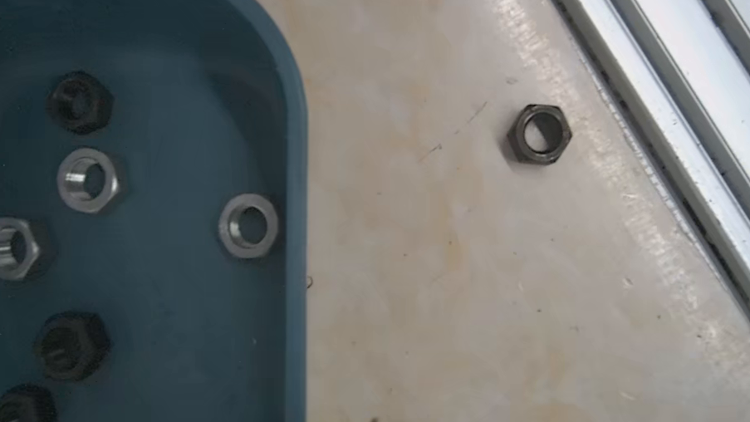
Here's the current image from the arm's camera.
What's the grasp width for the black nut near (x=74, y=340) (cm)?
It's about 2.9 centimeters across.
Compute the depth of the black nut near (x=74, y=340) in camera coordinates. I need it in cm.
22.3 centimeters, roughly.
